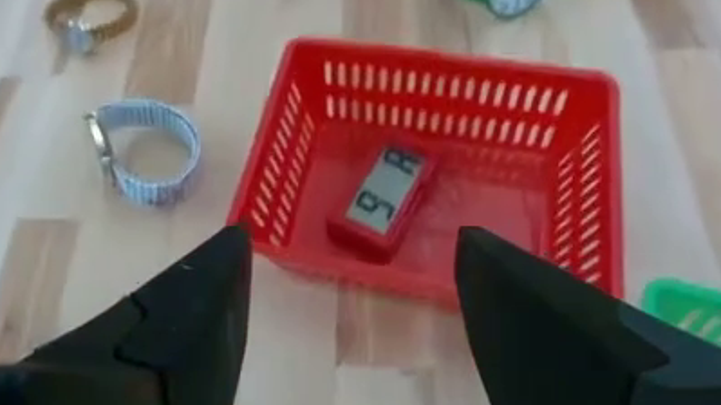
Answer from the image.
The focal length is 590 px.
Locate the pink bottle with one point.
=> not in frame
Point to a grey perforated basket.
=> not in view
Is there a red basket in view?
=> yes
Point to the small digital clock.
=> (382, 197)
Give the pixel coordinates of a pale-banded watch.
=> (145, 149)
